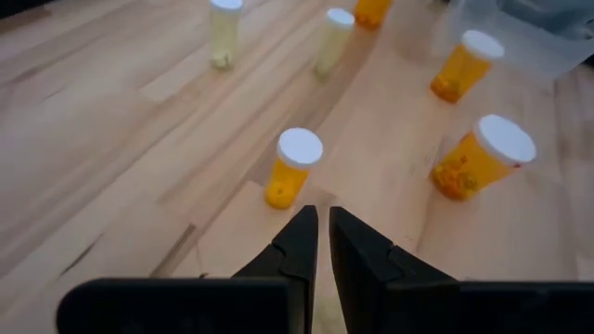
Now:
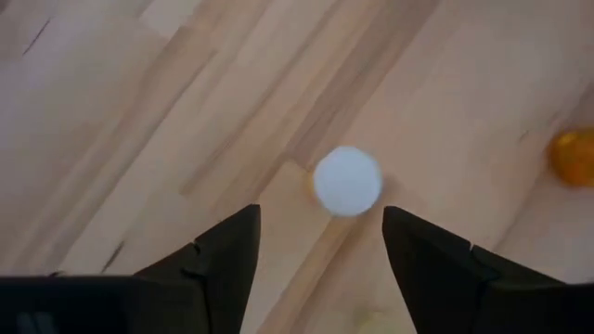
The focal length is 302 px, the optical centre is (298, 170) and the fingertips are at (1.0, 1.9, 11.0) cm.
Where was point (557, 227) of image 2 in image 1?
[453, 228]
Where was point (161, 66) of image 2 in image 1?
[151, 117]
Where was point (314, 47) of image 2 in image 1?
[266, 113]
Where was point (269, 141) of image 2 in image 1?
[233, 169]
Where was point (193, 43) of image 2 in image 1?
[178, 106]
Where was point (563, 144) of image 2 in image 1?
[438, 171]
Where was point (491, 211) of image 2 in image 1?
[406, 218]
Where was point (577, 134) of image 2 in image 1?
[444, 164]
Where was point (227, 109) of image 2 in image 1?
[200, 147]
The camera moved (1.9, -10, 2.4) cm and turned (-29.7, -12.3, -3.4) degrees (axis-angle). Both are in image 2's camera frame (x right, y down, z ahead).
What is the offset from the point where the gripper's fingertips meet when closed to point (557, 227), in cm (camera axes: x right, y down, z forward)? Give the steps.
Match in image 1: (453, 228)
Lens distortion: small
With the camera's turn undone = (453, 228) rotated by (29.7, 12.3, 3.4) degrees = (555, 76)
Shift in y = 76 - 227 = -151 px
Pixels from centre = 76 - 170 = -94 px
Depth = (focal length * move down - pixels from centre * move ahead) / shift = (302 * (-10) - (-94) * 2.4) / (-151) = (-3020 - (-225.6)) / (-151) = -2794.4 / (-151) = 18.5 cm
Right of the camera ~ 16.1 cm
Down from the camera ~ 3.6 cm
From the fingertips = (right, down, depth) - fingertips = (16.1, 3.6, 18.5) - (1.0, 1.9, 11.0) = (15.1, 1.7, 7.5) cm
If I closed now, would that point be between the fingertips? no
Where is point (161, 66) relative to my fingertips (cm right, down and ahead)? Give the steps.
Match in image 1: (151, 117)
Lens distortion: small
With the camera's turn undone = (151, 117) rotated by (29.7, 12.3, 3.4) degrees = (207, -75)
Shift in y = -75 - 66 = -141 px
Pixels from centre = -75 - 170 = -245 px
Depth = (focal length * move down - pixels from centre * move ahead) / shift = (302 * (-10) - (-245) * 2.4) / (-141) = (-3020 - (-588)) / (-141) = -2432 / (-141) = 17.2 cm
Right of the camera = (x - centre x) * depth / focal length = (161 - 298) * 17.2 / 302 = -7.8 cm
Down from the camera = (y - centre y) * depth / focal length = (66 - 170) * 17.2 / 302 = -5.9 cm
From the fingertips = (right, down, depth) - fingertips = (-7.8, -5.9, 17.2) - (1.0, 1.9, 11.0) = (-8.8, -7.8, 6.2) cm
If I closed now, would that point be between the fingertips? no
